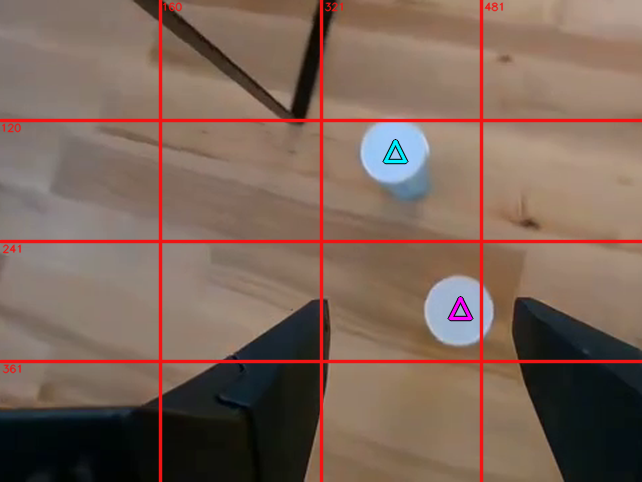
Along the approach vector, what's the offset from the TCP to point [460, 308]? 0.049m.
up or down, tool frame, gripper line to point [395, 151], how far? Up: 0.028m.
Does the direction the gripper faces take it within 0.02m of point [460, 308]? No.
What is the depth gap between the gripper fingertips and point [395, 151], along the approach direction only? 0.078m.
